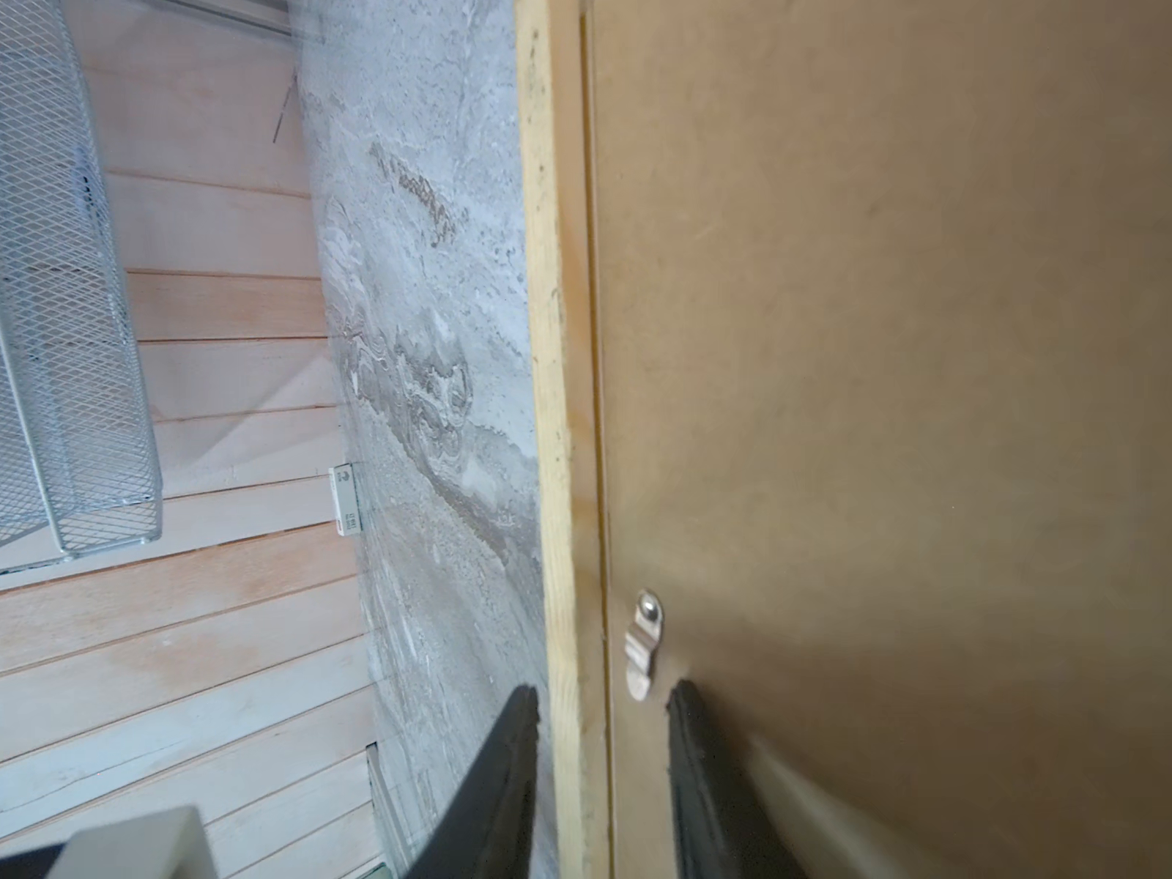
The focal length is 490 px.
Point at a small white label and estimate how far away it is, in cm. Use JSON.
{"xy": [344, 501], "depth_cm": 42.3}
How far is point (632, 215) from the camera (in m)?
0.089
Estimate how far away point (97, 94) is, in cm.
38.9
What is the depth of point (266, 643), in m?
0.522
